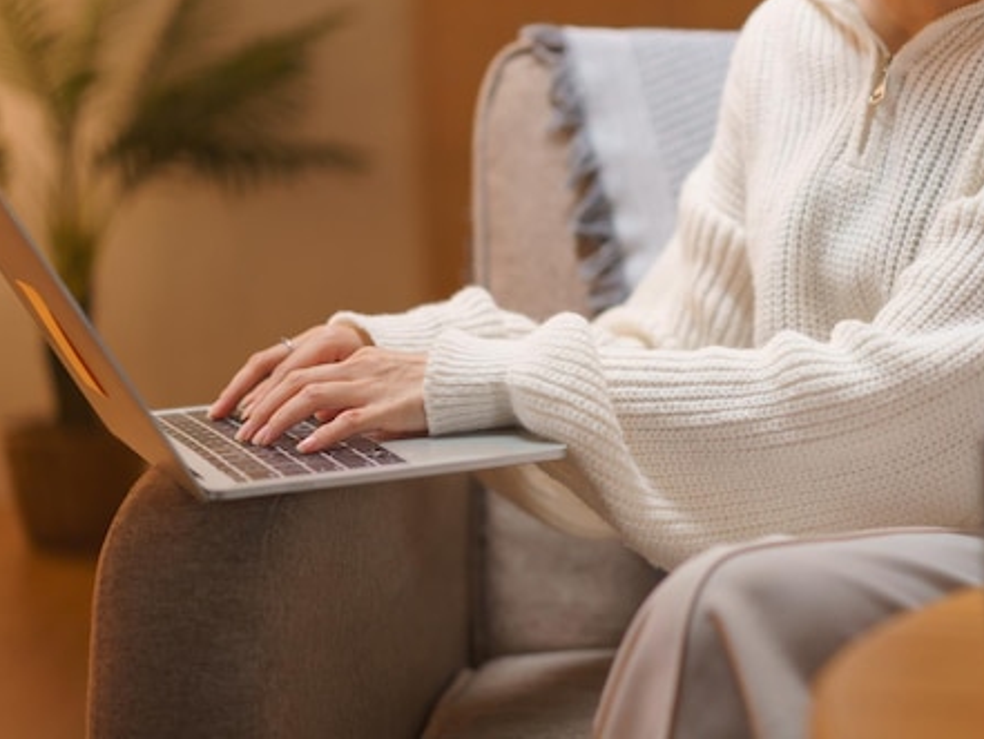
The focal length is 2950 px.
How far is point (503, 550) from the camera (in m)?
2.139
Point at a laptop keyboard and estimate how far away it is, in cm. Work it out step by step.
Pixel: (273, 454)
Edge pixels: (164, 429), (402, 461)
Size in the image = sqrt((402 - 164)^2 + (461 - 429)^2) = 240 px
True size: about 14.4 cm
Distance = focal length * true size / size in the image = 2950 * 14.4 / 240 = 177.0 cm
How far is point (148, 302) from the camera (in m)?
3.860
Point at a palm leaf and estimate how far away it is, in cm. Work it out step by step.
Pixel: (230, 119)
Edge pixels: (103, 161), (338, 23)
Size in the image = sqrt((338 - 103)^2 + (161 - 23)^2) = 273 px
True size: about 33.1 cm
Distance = focal length * true size / size in the image = 2950 * 33.1 / 273 = 357.7 cm
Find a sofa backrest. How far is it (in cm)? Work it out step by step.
Pixel: (536, 282)
Edge pixels: (514, 45), (554, 648)
Size in the image = sqrt((554 - 514)^2 + (648 - 45)^2) = 604 px
True size: about 45.3 cm
Distance = focal length * true size / size in the image = 2950 * 45.3 / 604 = 221.2 cm
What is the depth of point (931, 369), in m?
1.792
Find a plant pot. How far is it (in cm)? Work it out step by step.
Pixel: (68, 483)
Edge pixels: (36, 420), (99, 545)
Size in the image = sqrt((99 - 36)^2 + (545 - 420)^2) = 140 px
True size: about 17.2 cm
Distance = focal length * true size / size in the image = 2950 * 17.2 / 140 = 362.4 cm
